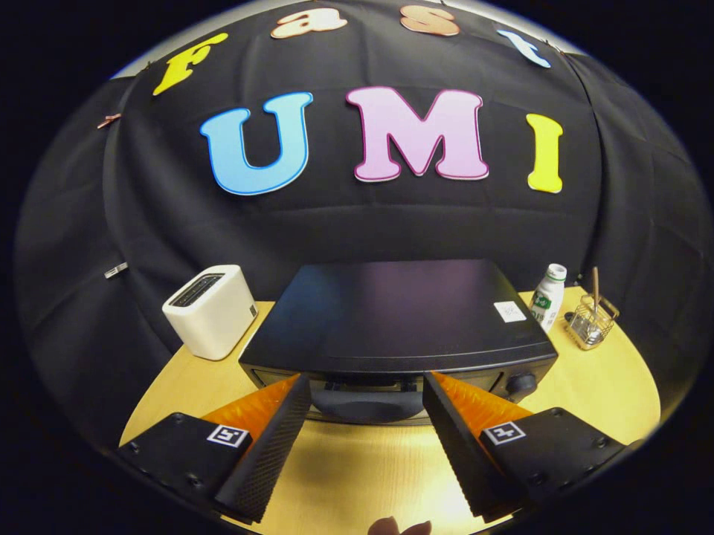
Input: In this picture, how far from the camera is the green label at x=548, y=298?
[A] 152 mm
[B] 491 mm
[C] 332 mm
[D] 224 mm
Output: C
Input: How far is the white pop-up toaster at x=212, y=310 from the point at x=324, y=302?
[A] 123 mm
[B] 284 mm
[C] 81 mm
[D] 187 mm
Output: B
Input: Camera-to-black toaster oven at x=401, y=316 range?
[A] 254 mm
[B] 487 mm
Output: A
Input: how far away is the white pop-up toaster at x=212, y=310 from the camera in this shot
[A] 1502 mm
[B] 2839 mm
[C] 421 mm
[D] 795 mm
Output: C
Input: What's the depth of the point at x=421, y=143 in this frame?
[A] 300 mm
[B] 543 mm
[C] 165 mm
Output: B
